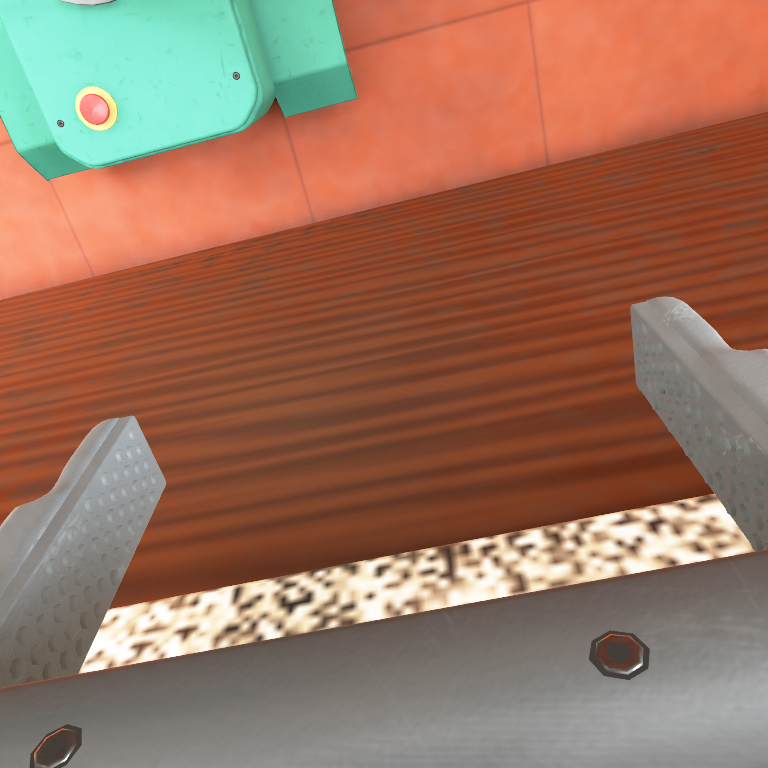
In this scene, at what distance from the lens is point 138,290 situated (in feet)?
3.135

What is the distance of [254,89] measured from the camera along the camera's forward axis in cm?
78.1

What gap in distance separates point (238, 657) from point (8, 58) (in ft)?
3.342

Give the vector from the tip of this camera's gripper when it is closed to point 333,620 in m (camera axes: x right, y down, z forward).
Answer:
(-0.018, 0.082, 0.091)

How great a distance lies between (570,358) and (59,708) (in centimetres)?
46.2

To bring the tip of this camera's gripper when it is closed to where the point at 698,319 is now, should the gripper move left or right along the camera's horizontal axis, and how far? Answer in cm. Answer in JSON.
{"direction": "right", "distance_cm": 6.0}

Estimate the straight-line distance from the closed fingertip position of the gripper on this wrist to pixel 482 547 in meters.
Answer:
0.127

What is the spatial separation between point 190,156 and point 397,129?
0.320 metres

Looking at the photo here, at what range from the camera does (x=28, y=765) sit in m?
0.060

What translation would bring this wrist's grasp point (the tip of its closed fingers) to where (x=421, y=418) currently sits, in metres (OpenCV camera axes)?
(0.026, 0.020, 0.316)

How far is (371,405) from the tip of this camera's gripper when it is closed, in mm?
350

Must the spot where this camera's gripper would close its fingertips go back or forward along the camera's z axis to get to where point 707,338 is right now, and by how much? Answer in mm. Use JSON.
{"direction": "back", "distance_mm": 31}

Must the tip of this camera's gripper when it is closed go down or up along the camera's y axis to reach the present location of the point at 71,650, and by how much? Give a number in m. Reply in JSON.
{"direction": "down", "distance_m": 0.041}

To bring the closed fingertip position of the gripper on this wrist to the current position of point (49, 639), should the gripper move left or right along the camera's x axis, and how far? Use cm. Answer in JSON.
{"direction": "left", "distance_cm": 5.4}

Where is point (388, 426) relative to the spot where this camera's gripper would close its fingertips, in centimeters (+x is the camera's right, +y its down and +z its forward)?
(0.3, 2.6, 31.8)

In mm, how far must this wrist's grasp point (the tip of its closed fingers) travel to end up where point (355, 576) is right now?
130

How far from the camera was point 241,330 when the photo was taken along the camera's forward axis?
711 millimetres

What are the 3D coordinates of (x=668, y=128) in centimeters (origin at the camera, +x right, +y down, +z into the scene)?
(43.2, -38.8, 102.9)

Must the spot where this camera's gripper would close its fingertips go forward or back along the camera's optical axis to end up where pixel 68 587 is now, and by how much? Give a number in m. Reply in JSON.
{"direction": "back", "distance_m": 0.037}

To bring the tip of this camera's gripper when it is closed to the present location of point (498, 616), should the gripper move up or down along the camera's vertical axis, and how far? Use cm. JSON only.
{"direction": "down", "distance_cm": 1.8}
